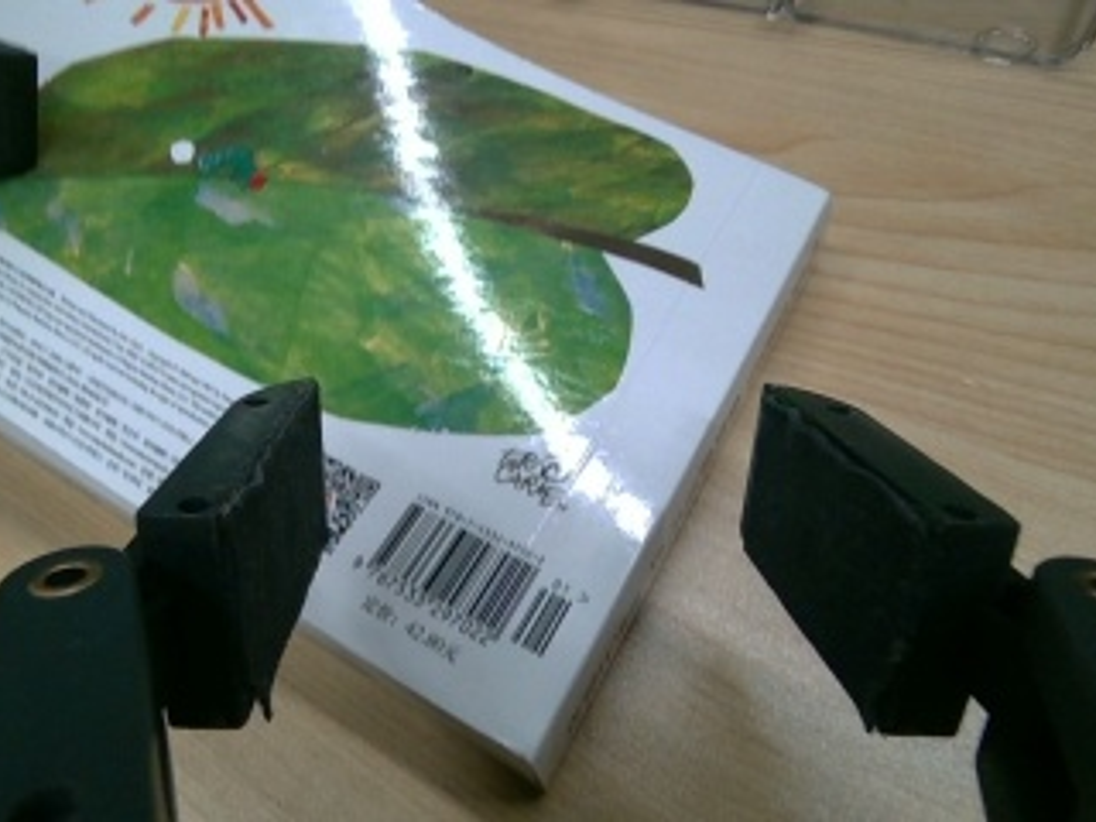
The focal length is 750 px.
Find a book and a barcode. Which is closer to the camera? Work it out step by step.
Book: pixel (333, 200), depth: about 15.7 cm
Barcode: pixel (467, 577), depth: about 11.7 cm
Depths: 11.7 < 15.7
Closer: barcode
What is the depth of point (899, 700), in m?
0.066
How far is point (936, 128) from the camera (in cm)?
18.8
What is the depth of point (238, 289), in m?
0.148
